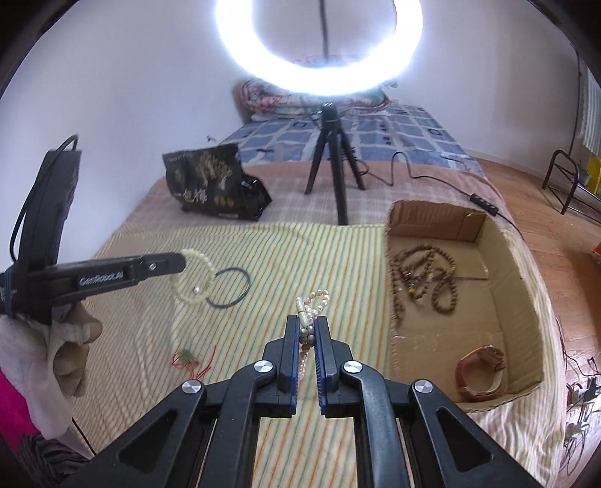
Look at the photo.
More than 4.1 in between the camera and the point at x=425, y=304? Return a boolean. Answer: true
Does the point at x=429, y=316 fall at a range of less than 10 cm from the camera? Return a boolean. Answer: false
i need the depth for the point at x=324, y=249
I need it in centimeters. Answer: Looks like 33.7 cm.
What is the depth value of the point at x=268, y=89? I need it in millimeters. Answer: Depth: 883 mm.
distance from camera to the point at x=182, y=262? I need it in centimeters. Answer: Its depth is about 19.4 cm.
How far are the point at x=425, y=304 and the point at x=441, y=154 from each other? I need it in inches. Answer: Close to 23.0 in.
